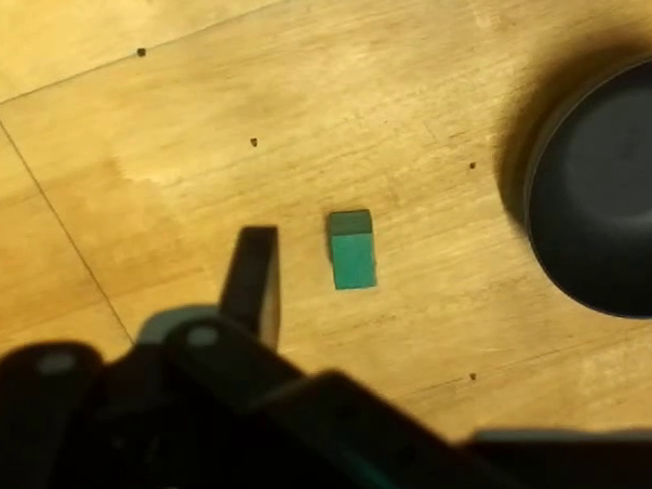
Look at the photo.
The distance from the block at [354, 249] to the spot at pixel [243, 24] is 16.2 cm.
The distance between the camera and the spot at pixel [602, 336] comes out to 61.0 cm.
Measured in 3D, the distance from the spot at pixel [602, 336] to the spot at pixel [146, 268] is 34.9 cm.
